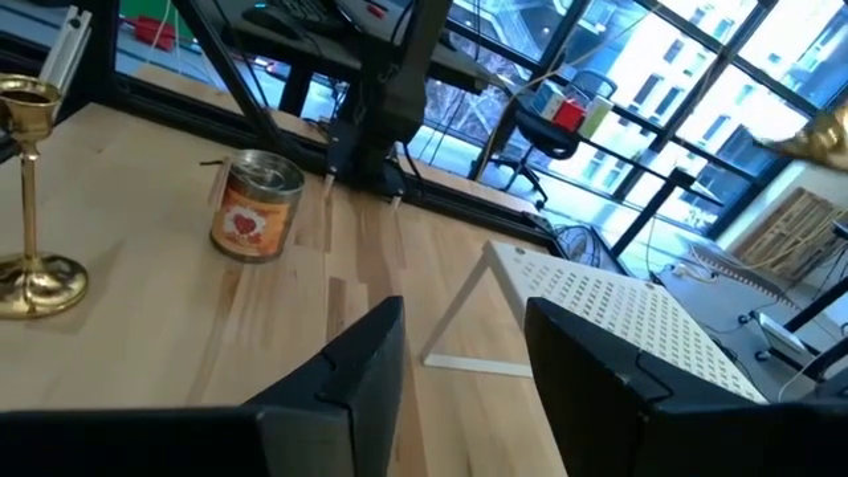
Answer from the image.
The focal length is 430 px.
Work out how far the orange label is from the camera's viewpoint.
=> about 41.3 centimetres
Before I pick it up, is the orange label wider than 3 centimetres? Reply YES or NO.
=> YES
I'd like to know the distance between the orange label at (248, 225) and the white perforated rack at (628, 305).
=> about 36.4 centimetres
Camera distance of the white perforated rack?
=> about 38.6 centimetres
